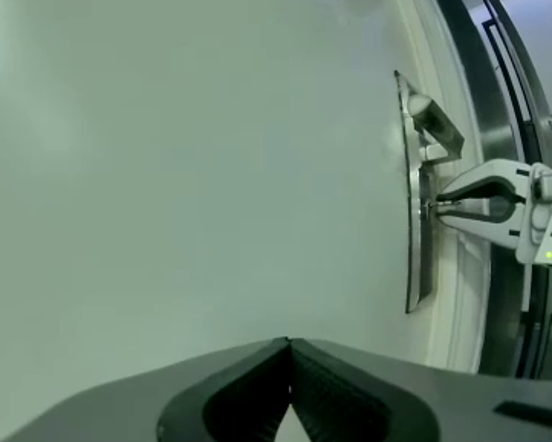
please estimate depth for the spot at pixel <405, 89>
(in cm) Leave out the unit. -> 28.5
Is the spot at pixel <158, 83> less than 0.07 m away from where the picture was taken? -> nope
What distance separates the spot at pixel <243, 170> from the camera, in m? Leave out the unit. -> 0.157
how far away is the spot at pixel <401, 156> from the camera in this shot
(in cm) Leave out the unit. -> 26.4
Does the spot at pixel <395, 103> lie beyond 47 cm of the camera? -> nope
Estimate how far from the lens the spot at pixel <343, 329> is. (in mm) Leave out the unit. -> 195
